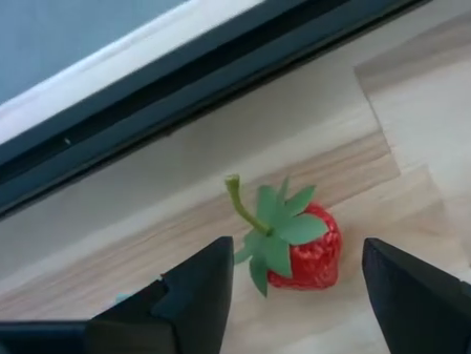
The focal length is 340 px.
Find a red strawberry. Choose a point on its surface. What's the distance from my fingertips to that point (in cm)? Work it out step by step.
Where the fingertips would meet: pixel (299, 252), depth: about 11.0 cm
Red strawberry: pixel (315, 256), depth: about 12.2 cm
Forward = object depth - fingertip depth = 12.2 - 11.0 = 1.2 cm
Right of the fingertips: about 0.7 cm
Down from the fingertips: about 0.4 cm
Straight-line distance = sqrt(forward^2 + right^2 + down^2) = sqrt(1.2^2 + 0.7^2 + 0.4^2) = 1.4 cm
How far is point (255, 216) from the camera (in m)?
0.136
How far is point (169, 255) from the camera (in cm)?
14.6
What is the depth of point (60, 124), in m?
0.132
